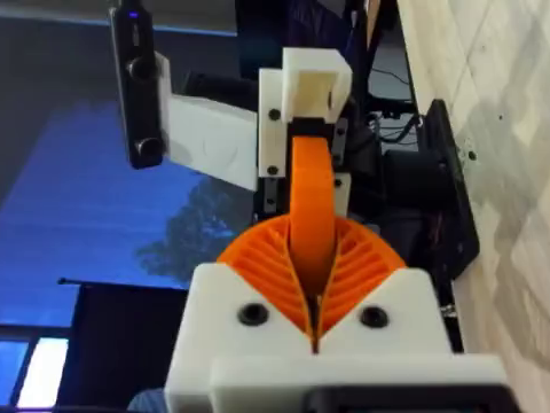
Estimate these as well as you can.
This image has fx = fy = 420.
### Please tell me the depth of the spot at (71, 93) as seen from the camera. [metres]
2.938 m

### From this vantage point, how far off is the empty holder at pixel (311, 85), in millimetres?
223 mm

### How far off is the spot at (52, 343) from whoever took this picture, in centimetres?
223.7 cm

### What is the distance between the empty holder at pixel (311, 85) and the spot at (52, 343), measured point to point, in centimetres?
244.5 cm

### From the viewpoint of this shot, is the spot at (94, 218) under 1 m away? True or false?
false

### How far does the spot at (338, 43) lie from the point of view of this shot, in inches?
41.1 in

